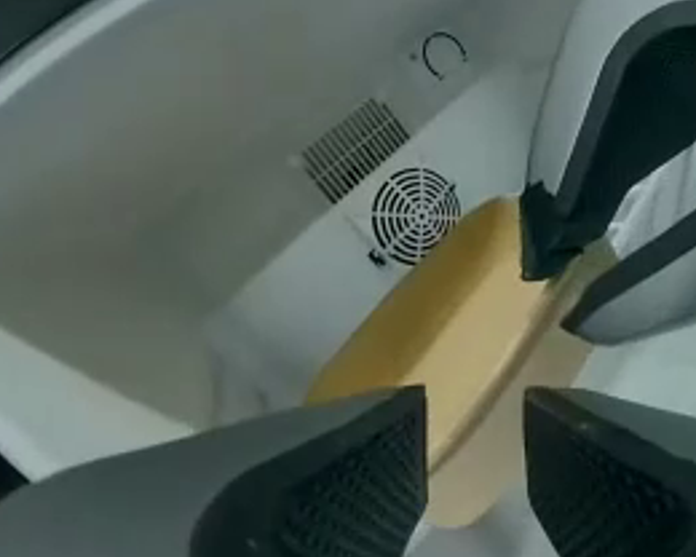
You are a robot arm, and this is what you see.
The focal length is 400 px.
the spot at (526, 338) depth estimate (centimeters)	13.4
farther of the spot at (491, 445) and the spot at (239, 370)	spot at (239, 370)
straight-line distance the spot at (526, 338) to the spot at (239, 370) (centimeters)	21.3
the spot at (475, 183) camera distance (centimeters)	33.7
